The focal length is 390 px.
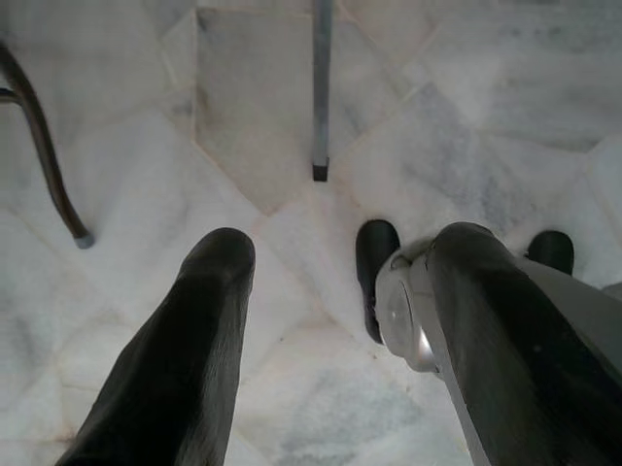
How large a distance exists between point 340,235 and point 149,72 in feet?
1.26

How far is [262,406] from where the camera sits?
2.017 ft

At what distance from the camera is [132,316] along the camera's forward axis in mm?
615

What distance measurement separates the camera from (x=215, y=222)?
60.2 centimetres

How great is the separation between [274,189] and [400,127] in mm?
213

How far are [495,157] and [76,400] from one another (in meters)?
0.76

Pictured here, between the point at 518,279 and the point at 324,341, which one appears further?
the point at 324,341

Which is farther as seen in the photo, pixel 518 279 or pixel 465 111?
pixel 465 111

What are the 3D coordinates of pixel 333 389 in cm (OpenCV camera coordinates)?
(3.7, 24.1, 61.1)

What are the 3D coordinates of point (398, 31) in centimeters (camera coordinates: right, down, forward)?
(13.2, -30.7, 58.1)

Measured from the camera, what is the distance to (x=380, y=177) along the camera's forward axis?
59.3 cm

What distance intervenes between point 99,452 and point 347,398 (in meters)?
0.61

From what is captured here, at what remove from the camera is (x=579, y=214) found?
23.21 inches

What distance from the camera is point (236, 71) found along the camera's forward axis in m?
0.59

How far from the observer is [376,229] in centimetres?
58.8

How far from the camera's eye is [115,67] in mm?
590

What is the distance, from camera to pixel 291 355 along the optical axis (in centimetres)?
61.0

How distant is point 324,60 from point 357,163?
0.20m

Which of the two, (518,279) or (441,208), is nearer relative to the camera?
(518,279)

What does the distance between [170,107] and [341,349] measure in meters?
0.46

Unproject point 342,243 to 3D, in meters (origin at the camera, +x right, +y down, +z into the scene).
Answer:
(0.049, 0.011, 0.600)
